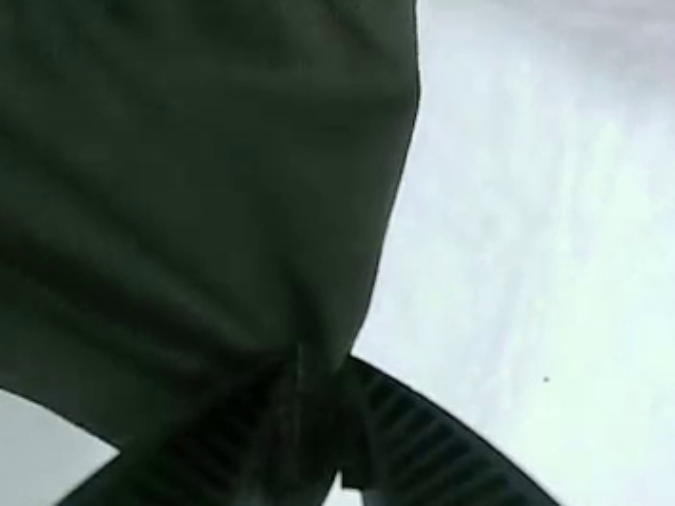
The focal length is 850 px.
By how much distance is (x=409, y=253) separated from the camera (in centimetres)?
19.3

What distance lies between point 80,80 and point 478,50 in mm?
82

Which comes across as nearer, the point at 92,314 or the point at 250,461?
the point at 250,461

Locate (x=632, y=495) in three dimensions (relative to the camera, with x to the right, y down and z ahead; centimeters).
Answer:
(7.2, 6.0, 20.8)

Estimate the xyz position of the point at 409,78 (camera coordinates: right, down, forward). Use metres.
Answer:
(0.014, -0.035, 0.170)

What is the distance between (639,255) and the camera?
196 millimetres

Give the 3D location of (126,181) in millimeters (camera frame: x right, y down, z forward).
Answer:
(-40, -14, 165)

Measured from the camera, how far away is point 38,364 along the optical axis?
169mm

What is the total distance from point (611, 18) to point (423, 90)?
0.044 meters

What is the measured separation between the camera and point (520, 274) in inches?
7.69

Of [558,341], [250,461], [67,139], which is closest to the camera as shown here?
[250,461]

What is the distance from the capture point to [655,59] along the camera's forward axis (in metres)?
0.187

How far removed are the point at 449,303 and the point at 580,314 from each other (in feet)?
0.102

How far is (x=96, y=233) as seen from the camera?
0.536ft

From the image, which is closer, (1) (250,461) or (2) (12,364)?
(1) (250,461)

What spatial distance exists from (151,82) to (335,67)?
0.116ft

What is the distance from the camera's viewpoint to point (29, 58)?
0.543 feet

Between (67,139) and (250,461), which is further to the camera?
(67,139)

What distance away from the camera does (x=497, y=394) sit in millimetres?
201

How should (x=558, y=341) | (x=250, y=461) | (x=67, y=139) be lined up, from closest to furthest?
(x=250, y=461), (x=67, y=139), (x=558, y=341)

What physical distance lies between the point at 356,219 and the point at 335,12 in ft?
0.132

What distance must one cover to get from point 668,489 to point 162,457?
14.8 cm

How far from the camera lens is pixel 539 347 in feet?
0.653
